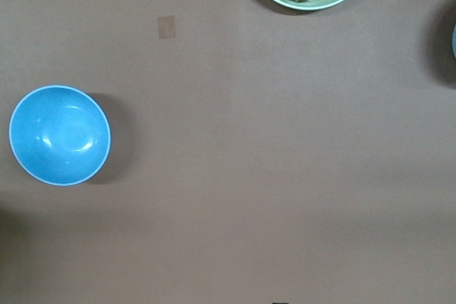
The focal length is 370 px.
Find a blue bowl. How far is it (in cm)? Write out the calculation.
Pixel: (59, 138)
Endpoints: (9, 135), (109, 135)
Apparent span = 109 - 9 = 100 px
Physical span ~ 13.3 cm
Distance = focal length * physical span / apparent span = 370 * 13.3 / 100 = 49.2 cm
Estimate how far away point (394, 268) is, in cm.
59.2
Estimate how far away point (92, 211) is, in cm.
56.3
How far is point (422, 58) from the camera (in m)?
0.528
